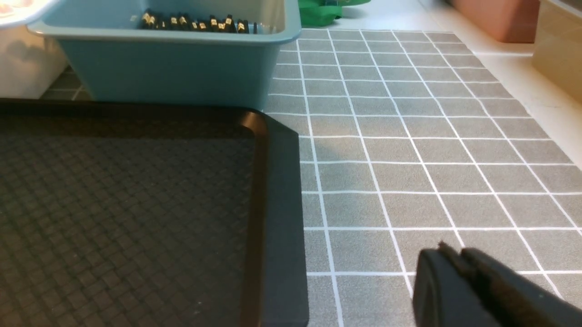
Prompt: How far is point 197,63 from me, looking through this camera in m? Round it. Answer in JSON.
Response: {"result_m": 0.38}

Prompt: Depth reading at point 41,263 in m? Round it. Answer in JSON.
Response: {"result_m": 0.25}

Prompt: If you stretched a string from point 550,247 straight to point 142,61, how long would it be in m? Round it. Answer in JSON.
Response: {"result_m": 0.37}

